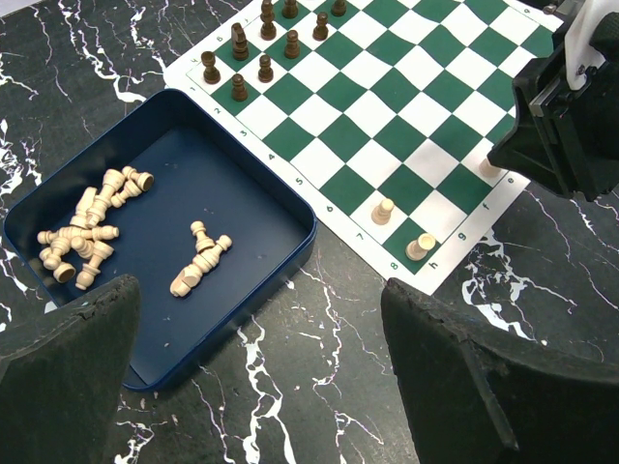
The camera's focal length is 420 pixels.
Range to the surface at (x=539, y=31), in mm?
It's 451 mm away.

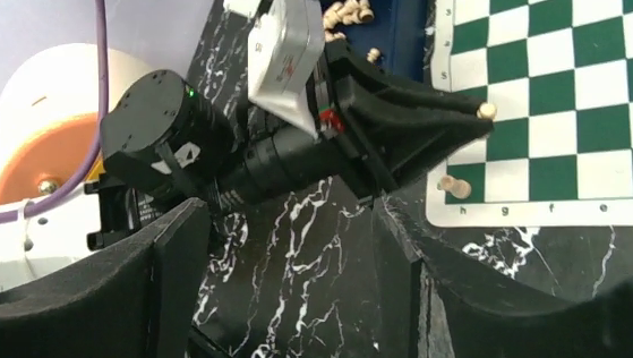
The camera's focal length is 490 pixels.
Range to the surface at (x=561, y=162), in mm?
It's 391 mm away.

